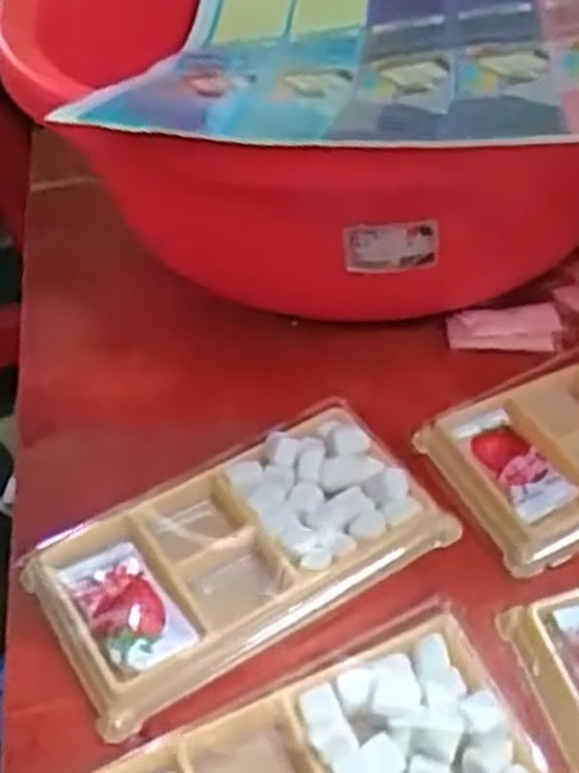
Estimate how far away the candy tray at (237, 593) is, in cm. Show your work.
Opposite edges: (64, 655), (391, 456)
Actual span ~ 13.6 cm
Apparent span = sqrt((391 - 64)**2 + (655 - 456)**2) = 383 px
Focal length ~ 960 px
Distance = focal length * actual span / apparent span = 960 * 13.6 / 383 = 34.1 cm
